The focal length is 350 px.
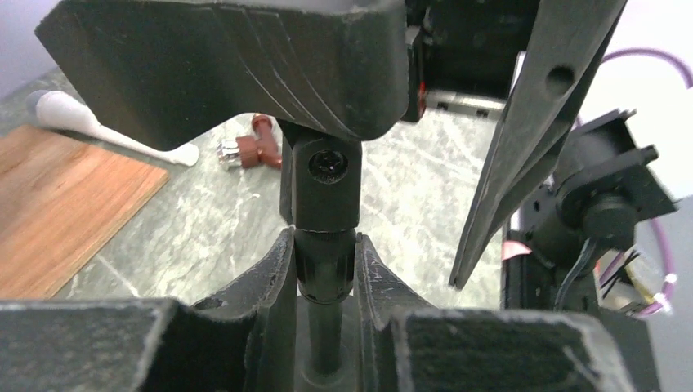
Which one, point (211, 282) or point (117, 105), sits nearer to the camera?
point (117, 105)

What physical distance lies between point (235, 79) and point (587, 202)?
289 millimetres

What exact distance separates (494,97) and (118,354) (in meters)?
0.178

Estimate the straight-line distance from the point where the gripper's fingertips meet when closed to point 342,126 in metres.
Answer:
0.077

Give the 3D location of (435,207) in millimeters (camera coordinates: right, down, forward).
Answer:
(105, 11, 410)

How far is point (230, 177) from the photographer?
425 millimetres

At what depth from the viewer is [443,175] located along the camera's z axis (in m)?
0.446

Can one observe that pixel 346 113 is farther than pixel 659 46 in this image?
No

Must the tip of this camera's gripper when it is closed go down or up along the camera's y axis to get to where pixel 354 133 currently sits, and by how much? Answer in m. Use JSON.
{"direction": "up", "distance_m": 0.032}

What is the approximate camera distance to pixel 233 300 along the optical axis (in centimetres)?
7.7

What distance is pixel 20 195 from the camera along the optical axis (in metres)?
0.375

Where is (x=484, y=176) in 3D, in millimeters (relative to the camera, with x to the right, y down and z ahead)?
(49, -8, 125)

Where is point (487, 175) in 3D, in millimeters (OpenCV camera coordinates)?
(49, -8, 123)

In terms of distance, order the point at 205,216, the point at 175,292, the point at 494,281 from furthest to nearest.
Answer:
1. the point at 205,216
2. the point at 494,281
3. the point at 175,292

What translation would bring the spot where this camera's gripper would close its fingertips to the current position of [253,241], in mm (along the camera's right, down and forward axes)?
(-90, 27, 218)

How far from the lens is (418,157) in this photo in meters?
0.465

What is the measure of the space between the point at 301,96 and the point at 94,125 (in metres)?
0.473

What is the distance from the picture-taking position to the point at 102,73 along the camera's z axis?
0.080 metres

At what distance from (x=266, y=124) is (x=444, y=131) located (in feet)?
0.818

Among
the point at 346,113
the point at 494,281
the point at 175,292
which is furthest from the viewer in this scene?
the point at 494,281

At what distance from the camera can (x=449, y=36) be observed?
0.145 meters

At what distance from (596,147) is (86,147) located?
539 mm

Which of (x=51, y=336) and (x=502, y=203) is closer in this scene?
(x=51, y=336)

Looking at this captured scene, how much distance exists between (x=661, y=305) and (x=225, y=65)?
1.436ft

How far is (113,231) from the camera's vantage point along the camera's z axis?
0.360 meters

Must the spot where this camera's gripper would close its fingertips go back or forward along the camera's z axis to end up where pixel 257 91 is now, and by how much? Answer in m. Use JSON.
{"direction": "back", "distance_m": 0.064}

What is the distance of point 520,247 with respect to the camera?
367mm
